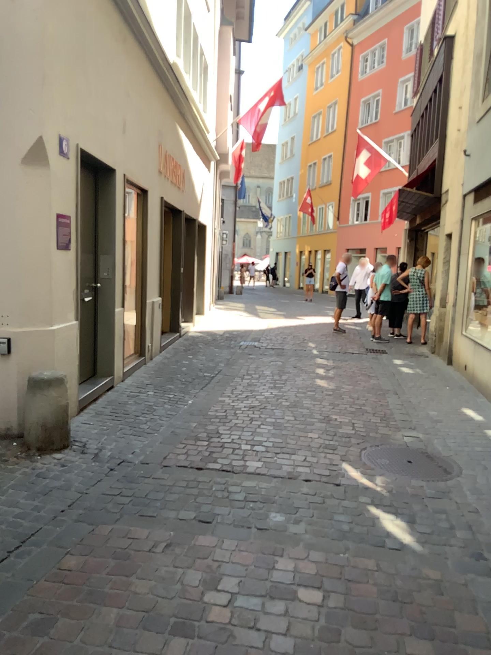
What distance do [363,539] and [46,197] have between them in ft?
10.7

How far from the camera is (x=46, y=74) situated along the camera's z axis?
3.93m

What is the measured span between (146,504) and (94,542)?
19.4 inches

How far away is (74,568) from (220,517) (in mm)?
850

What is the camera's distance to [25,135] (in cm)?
396

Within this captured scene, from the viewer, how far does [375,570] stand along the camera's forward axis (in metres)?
2.56

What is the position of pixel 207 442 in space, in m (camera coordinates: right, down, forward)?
(-0.31, 0.91, 4.24)

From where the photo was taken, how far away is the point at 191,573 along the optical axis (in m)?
2.44

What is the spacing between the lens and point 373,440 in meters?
4.59

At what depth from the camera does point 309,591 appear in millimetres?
2352

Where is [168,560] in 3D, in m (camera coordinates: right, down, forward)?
(-0.36, 1.10, 2.54)

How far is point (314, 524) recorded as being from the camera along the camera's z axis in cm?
299

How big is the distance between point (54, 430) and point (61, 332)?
2.69ft

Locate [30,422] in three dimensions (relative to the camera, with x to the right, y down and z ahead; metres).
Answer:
(-1.55, 0.69, 3.89)

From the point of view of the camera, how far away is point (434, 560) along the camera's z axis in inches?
107

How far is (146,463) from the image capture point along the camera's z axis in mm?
3795

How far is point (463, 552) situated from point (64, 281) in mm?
3407
